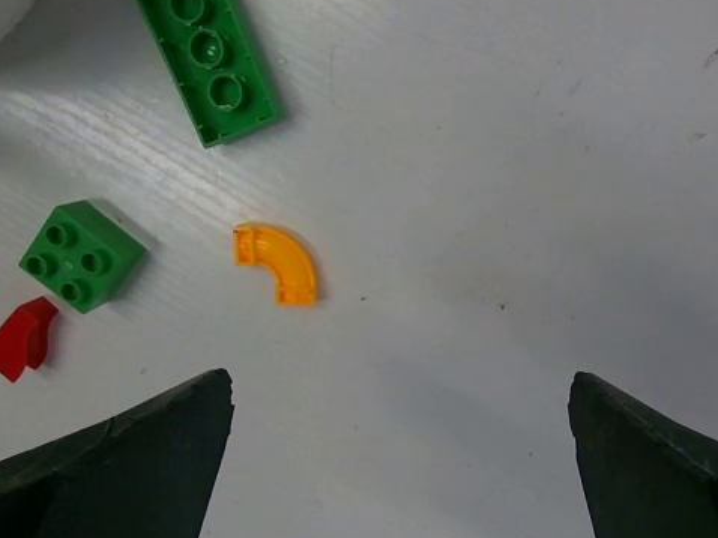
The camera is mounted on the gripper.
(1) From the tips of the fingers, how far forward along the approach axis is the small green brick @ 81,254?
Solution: about 3.1 inches
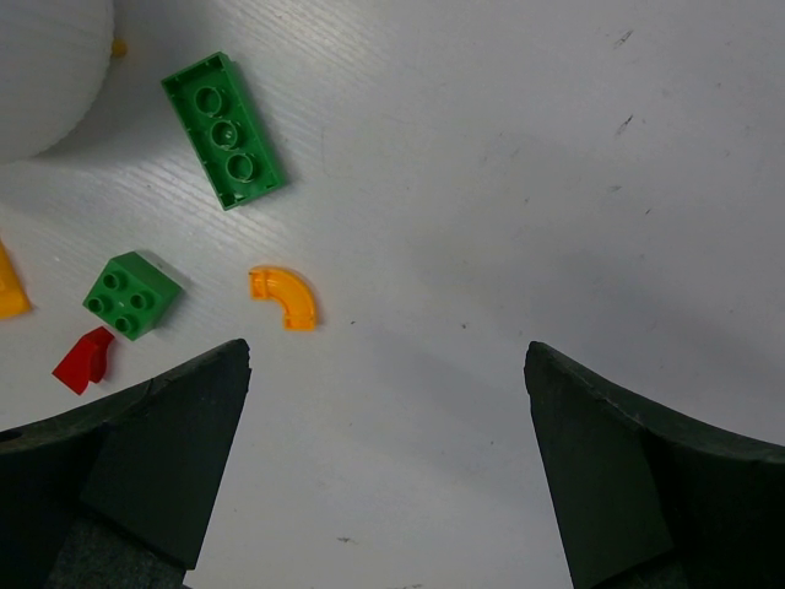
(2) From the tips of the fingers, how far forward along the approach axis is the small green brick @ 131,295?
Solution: about 2.7 inches
